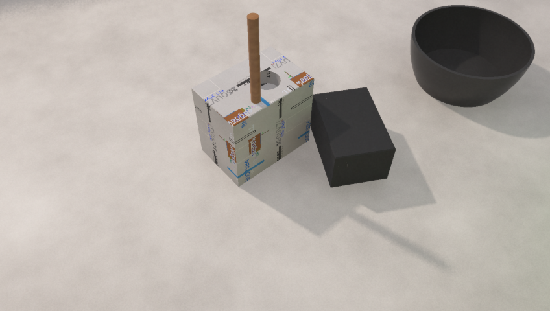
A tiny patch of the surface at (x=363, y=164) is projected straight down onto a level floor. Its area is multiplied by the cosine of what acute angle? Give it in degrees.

~90 deg

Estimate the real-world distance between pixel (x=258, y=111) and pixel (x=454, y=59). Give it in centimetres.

~24 centimetres

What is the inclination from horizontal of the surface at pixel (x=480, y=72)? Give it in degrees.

~0 deg

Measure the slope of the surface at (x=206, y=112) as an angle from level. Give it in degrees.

~90 deg

